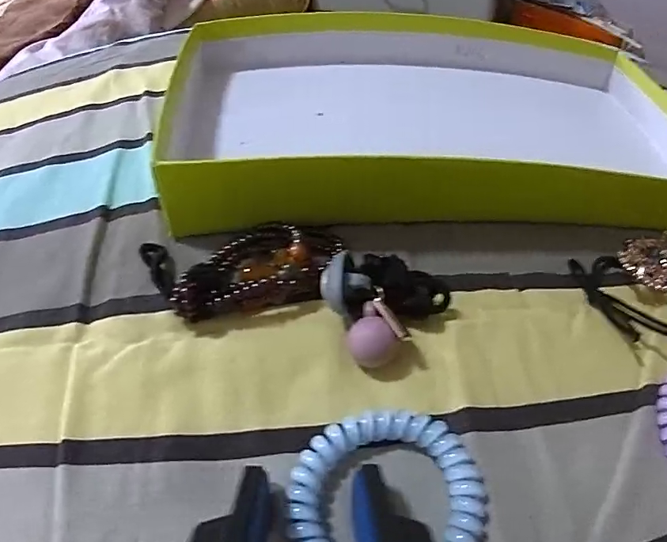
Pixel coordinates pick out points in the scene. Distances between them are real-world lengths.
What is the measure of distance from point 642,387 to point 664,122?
193 mm

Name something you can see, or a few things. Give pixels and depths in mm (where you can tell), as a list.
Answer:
- blue spiral hair tie (388, 500)
- striped tablecloth (0, 365): 138 mm
- pink-ball tie (376, 342)

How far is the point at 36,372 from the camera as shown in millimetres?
137

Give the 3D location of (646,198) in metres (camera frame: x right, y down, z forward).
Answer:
(0.134, -0.037, 0.179)

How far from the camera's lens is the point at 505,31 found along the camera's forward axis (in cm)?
26.9

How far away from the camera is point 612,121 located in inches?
10.36

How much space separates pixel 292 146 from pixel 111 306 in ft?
0.34

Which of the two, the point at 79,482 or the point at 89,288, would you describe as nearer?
the point at 79,482

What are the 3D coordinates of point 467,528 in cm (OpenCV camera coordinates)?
(3.5, 6.4, 10.7)

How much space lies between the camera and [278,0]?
87.7 centimetres

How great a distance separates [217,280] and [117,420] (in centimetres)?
5.3

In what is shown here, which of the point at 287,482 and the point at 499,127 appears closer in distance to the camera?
the point at 287,482

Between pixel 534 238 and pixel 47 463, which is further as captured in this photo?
pixel 534 238

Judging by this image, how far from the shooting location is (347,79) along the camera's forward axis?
0.26 m

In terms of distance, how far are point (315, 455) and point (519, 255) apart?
111 mm

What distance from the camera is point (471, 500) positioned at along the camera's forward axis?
11.2 centimetres

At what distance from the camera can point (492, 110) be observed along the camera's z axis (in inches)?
9.74

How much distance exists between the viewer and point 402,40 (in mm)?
270
